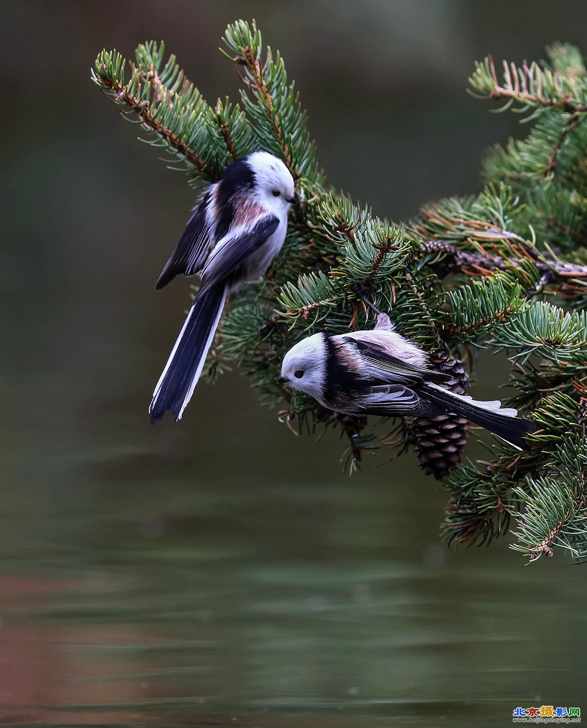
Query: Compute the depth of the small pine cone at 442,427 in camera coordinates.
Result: 55.3 cm
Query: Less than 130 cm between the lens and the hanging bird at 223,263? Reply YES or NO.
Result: YES
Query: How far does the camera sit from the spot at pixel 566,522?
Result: 52.0 cm
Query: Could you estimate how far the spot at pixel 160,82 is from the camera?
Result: 62.7 cm
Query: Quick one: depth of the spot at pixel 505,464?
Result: 57.5 cm
